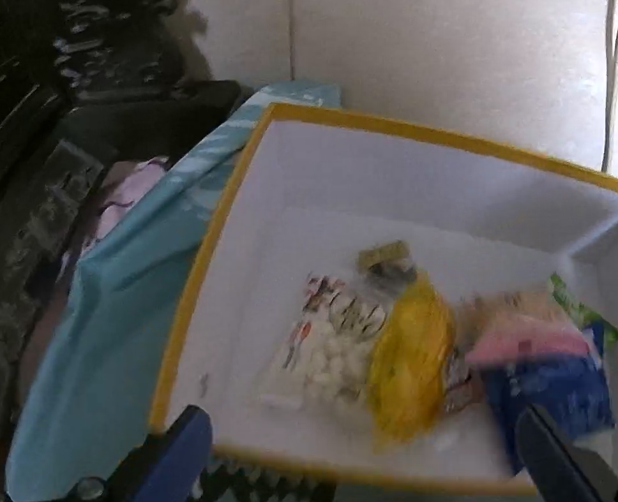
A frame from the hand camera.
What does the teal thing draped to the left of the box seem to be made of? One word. Fabric
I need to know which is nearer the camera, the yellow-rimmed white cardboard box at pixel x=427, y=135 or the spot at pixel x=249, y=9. The yellow-rimmed white cardboard box at pixel x=427, y=135 is closer.
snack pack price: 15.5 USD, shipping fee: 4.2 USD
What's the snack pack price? 15.5 USD
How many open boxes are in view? Just one
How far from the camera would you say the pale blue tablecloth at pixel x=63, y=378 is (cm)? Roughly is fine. The camera is 28 centimeters from the pale blue tablecloth at pixel x=63, y=378.
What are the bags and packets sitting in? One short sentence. They are inside an open white box with a yellow rim.
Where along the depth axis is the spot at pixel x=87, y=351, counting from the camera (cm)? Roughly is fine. Roughly 30 centimeters.
